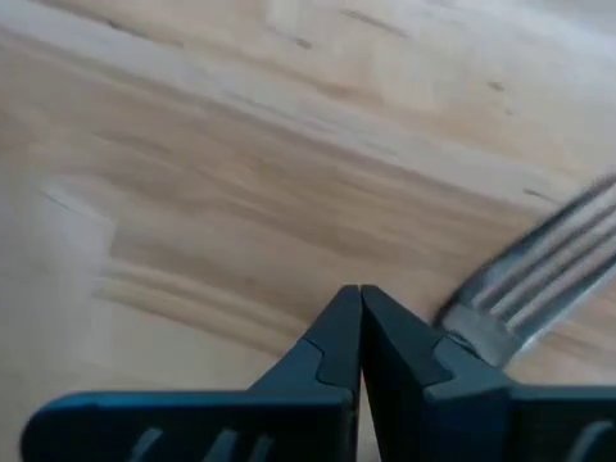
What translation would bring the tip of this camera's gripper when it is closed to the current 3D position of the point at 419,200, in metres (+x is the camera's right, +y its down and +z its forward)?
(0.018, -0.027, 0.012)

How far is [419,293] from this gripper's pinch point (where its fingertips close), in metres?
0.021

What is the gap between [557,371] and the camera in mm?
121

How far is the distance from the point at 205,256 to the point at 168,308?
0.058 feet

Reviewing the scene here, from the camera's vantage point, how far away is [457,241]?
0.396 feet

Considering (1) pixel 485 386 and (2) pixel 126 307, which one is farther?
(2) pixel 126 307

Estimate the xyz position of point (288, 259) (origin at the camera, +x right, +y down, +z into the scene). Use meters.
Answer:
(-0.005, 0.008, 0.118)

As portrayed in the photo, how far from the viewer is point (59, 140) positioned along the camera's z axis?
0.117m

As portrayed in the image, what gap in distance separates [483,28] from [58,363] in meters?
0.155

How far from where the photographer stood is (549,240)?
0.122 metres

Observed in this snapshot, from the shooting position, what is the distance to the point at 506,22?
0.406 feet

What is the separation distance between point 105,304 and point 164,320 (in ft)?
0.054

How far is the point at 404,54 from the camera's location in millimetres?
122

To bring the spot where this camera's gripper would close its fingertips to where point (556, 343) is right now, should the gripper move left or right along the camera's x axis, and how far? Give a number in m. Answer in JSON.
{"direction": "right", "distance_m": 0.059}

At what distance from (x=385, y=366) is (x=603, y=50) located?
122 millimetres

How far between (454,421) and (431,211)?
80mm

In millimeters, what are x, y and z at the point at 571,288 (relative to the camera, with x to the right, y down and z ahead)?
(79, 17, 122)

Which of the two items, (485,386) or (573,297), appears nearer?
(485,386)

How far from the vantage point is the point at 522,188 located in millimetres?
122

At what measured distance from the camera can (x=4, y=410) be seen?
0.113 m

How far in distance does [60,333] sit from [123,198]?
0.132ft

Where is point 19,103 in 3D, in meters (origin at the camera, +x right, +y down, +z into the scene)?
(-0.079, -0.035, 0.117)

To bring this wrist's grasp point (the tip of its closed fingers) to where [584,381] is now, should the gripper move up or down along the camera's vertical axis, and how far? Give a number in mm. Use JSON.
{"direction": "down", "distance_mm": 27}

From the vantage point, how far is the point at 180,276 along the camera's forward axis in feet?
0.383

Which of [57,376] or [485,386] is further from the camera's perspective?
[57,376]
